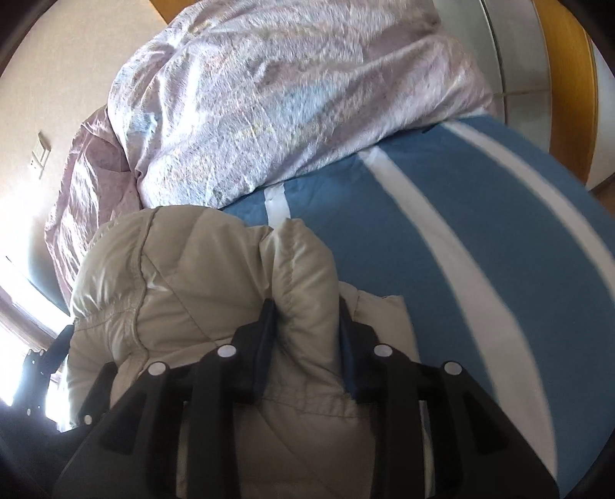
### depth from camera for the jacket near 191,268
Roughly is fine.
about 12 cm

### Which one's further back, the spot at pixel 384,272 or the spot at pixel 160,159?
the spot at pixel 160,159

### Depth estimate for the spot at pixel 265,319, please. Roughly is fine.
about 9 cm

